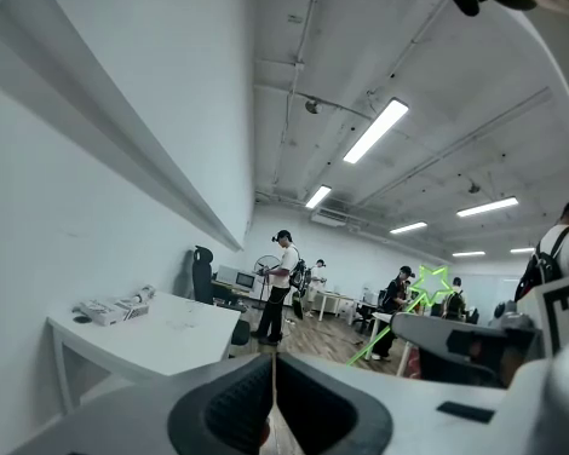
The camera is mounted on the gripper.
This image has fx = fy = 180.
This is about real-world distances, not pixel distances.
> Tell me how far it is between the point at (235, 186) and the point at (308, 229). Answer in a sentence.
I get 3.46 m.
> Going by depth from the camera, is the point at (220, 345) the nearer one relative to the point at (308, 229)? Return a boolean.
True
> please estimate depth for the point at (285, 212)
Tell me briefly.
5.62 m.
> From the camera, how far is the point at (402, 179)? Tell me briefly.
Close to 3.68 m.
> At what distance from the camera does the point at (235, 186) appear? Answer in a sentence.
The camera is 2.45 m from the point at (235, 186).
